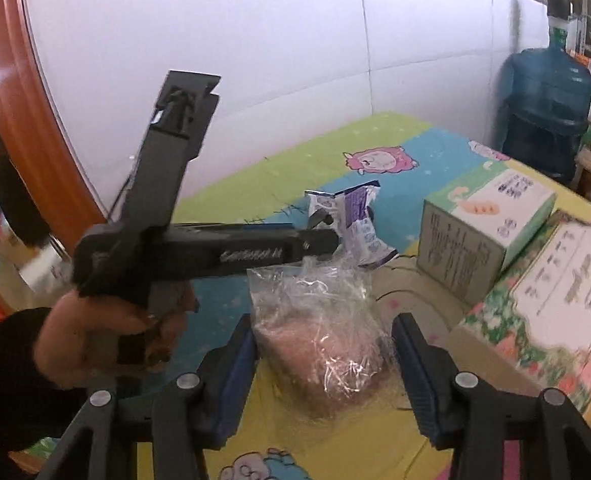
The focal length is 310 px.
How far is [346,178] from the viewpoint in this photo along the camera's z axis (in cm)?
33.7

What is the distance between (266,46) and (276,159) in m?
0.16

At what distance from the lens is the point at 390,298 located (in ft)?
0.69

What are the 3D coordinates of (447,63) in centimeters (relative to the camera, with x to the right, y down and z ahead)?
(30.8, -37.3, 51.6)

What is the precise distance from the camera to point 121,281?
13.1 centimetres

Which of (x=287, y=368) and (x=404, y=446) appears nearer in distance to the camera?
(x=287, y=368)

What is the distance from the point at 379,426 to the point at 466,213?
137 mm

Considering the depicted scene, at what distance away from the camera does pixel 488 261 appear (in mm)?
155

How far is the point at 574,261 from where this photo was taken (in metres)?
0.13

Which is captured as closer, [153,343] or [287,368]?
[287,368]

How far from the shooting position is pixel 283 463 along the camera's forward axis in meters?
0.14

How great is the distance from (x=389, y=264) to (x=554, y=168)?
0.83 meters

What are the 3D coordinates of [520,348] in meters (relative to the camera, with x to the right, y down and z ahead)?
(0.101, 0.050, 0.107)

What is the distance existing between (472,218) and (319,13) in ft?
1.20

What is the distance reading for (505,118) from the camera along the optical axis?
0.75 metres

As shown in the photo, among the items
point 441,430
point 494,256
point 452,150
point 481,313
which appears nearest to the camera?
point 441,430

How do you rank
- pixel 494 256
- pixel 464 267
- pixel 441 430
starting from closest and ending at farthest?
pixel 441 430 < pixel 494 256 < pixel 464 267

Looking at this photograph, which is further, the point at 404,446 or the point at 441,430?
the point at 404,446

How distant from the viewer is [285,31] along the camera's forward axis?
34.5 cm

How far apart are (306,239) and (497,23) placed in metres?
0.83

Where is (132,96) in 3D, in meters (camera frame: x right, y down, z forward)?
(-0.192, -0.164, 0.296)

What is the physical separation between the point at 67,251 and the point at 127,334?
0.31m

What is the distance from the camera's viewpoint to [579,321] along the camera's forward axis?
102 millimetres
